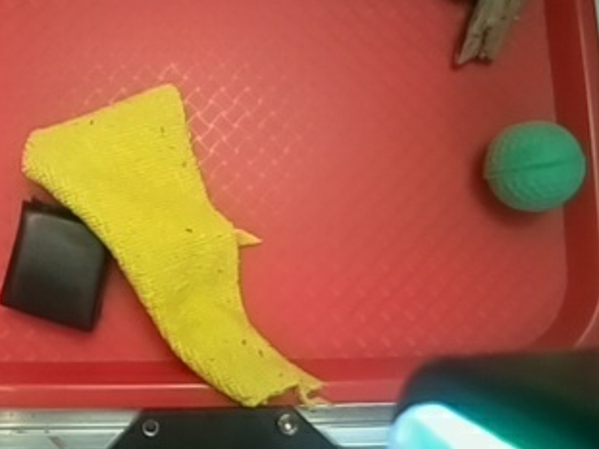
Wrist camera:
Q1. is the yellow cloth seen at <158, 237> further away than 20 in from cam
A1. nope

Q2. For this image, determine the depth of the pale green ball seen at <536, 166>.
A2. 12.4 in or so.

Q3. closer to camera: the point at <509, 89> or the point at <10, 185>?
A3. Closer: the point at <10, 185>

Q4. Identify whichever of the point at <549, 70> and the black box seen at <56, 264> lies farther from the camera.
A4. I'd go with the point at <549, 70>.

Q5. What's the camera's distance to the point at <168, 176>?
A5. Roughly 11.2 in from the viewpoint.

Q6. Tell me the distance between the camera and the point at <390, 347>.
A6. Its depth is about 12.3 in.

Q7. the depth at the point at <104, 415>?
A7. About 11.1 in.

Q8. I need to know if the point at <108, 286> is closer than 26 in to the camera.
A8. yep

